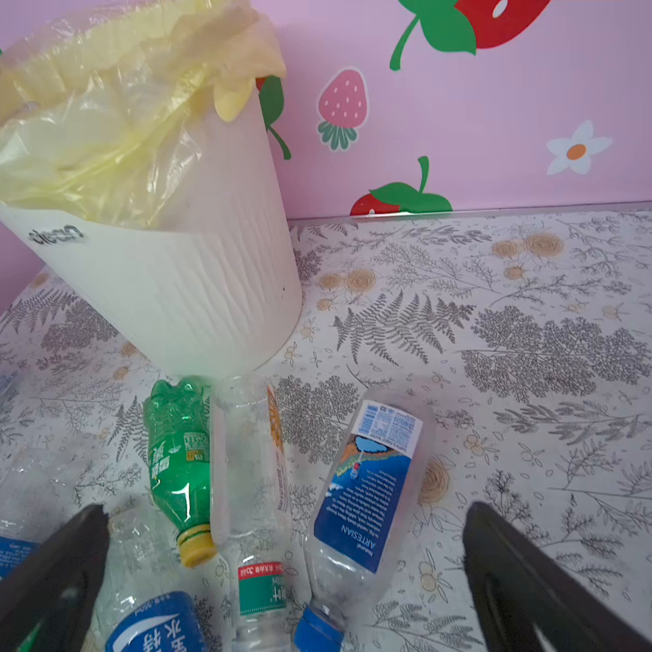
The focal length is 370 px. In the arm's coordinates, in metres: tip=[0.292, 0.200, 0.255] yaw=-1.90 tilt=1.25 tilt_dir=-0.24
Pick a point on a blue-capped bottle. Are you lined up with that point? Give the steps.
Blue-capped bottle: pixel (363, 510)
Going straight down, the gripper lands at: (372, 632)
Error right in the picture ~ 0.009 m (measured parallel to the ground, though from here the point appears left of the landing spot)
Error up in the picture ~ 0.056 m
Picture right, in the arm's axes = (cos(yaw), sin(yaw)) = (cos(-1.90), sin(-1.90)) = (-0.323, -0.946)
Picture up, in the arm's axes = (-sin(yaw), cos(yaw)) = (0.946, -0.323)
Move = error right * picture right + error up * picture up = 0.009 * (-0.323, -0.946) + 0.056 * (0.946, -0.323) = (0.050, -0.027) m
New position = tip + move = (0.292, 0.200) + (0.050, -0.027) = (0.342, 0.173) m
Length of the move = sqrt(0.050**2 + (-0.027)**2) = 0.057 m
Lined up (within 0.02 m)? 0.057 >= 0.02, so no
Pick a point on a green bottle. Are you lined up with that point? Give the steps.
Green bottle: pixel (178, 403)
Going straight down, the gripper lands at: (372, 632)
Error right in the picture ~ -0.157 m
Error up in the picture ~ 0.168 m
Picture right, in the arm's axes = (cos(yaw), sin(yaw)) = (cos(-1.90), sin(-1.90)) = (-0.323, -0.946)
Picture up, in the arm's axes = (-sin(yaw), cos(yaw)) = (0.946, -0.323)
Move = error right * picture right + error up * picture up = -0.157 * (-0.323, -0.946) + 0.168 * (0.946, -0.323) = (0.210, 0.094) m
New position = tip + move = (0.292, 0.200) + (0.210, 0.094) = (0.502, 0.294) m
Length of the move = sqrt(0.210**2 + 0.094**2) = 0.230 m
Lined up (within 0.02 m)? 0.230 >= 0.02, so no
